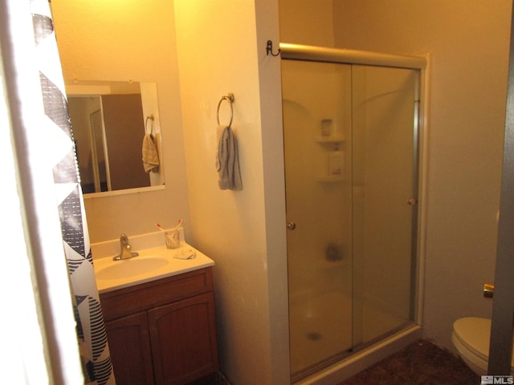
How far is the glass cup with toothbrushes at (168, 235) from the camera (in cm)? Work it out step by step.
Edge pixels: (178, 220), (178, 247)
Real span ≈ 17.9 cm
Span in the image = 247 − 220 = 27 px
Focal length ≈ 320 px
Depth = focal length × real span ÷ span in the image = 320 × 17.9 ÷ 27 = 212.1 cm
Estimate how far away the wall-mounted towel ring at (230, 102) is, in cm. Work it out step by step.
Edge pixels: (231, 93), (229, 126)
Real span ≈ 16.8 cm
Span in the image = √((231 − 229)² + (126 − 93)²) = 33 px
Depth = focal length × real span ÷ span in the image = 320 × 16.8 ÷ 33 = 162.9 cm
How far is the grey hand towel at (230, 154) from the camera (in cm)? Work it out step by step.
Edge pixels: (224, 126), (231, 190)
Real span ≈ 32.2 cm
Span in the image = √((231 − 224)² + (190 − 126)²) = 64 px
Depth = focal length × real span ÷ span in the image = 320 × 32.2 ÷ 64 = 161.0 cm
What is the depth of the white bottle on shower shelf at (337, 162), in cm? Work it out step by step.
Edge pixels: (336, 146), (336, 175)
Real span ≈ 19.1 cm
Span in the image = 175 − 146 = 29 px
Depth = focal length × real span ÷ span in the image = 320 × 19.1 ÷ 29 = 210.8 cm
